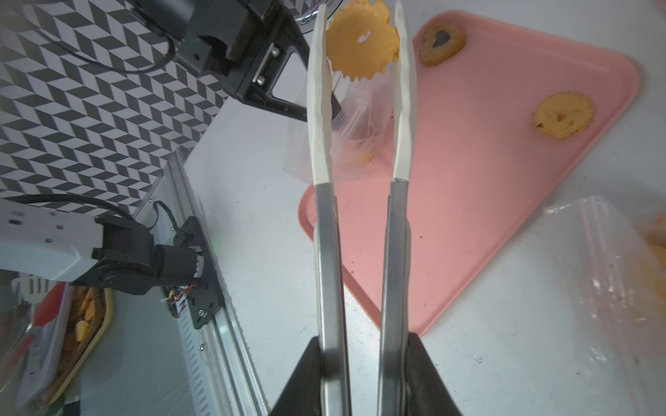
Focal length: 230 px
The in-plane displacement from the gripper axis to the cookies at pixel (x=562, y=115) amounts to 184 mm right and 70 mm up.
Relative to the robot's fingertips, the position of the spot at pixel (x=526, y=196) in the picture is higher.
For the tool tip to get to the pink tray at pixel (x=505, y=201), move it 139 mm right, 3 mm up and 137 mm forward.
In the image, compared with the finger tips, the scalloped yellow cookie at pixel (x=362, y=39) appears higher.
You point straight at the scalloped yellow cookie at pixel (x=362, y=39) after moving 2 mm right and 108 mm up.
